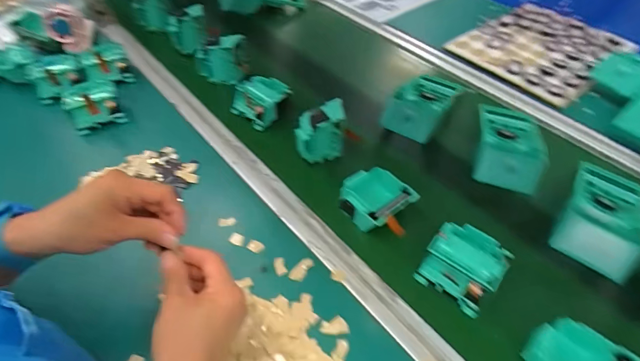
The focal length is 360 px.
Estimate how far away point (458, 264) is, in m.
0.39
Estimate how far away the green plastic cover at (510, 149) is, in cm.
53.2
